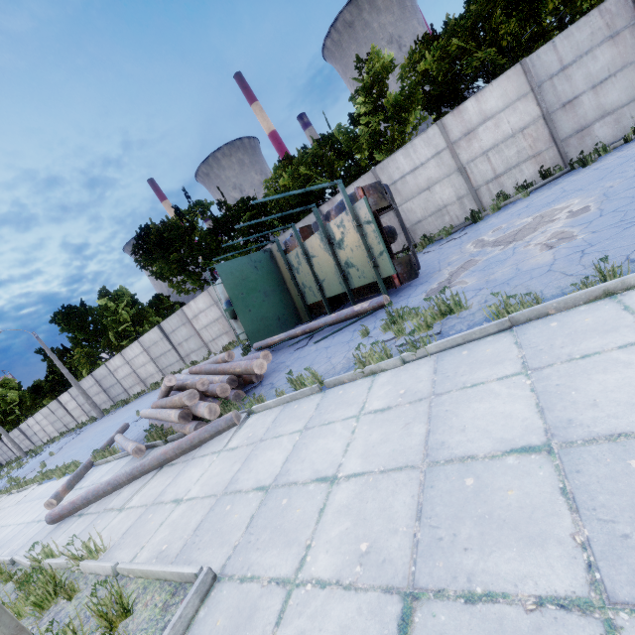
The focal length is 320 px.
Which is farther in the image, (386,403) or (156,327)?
(156,327)

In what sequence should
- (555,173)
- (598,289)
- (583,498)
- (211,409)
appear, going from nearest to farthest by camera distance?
(583,498) → (598,289) → (211,409) → (555,173)

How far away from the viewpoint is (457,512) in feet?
7.48

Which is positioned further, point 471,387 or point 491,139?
point 491,139

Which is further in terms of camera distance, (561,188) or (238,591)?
(561,188)

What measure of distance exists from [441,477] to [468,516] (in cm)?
42

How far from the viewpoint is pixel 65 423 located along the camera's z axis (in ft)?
112

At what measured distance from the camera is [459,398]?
3.37 metres

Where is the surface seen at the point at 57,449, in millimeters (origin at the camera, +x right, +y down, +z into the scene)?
(-19905, 10123, 24266)

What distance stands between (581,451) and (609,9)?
1366 centimetres

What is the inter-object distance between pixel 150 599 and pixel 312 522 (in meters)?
1.98

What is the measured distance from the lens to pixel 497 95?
10570mm

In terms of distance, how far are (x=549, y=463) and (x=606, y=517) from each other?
0.46 metres

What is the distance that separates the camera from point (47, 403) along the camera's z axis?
4022 centimetres

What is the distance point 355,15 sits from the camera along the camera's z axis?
230 ft

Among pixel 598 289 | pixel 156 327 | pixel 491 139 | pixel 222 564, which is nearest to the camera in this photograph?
pixel 222 564

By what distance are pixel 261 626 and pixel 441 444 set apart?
201 centimetres

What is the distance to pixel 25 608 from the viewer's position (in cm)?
451

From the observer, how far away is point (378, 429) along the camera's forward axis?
3699mm

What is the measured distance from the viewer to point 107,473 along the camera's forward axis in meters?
9.01

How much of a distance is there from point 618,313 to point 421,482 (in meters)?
2.62

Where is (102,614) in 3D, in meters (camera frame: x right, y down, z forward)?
(-2.11, 2.92, 3.12)

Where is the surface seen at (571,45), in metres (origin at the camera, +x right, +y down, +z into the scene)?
(7.73, -8.28, 9.65)
